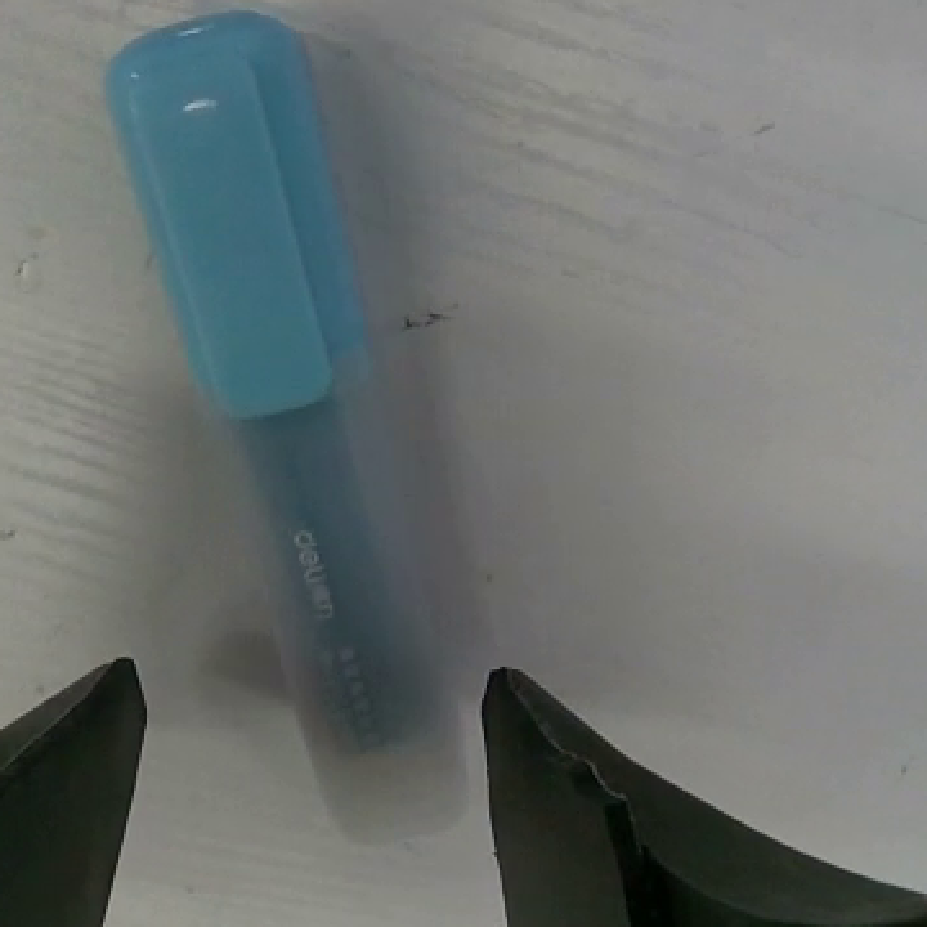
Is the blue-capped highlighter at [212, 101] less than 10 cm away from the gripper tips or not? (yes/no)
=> yes
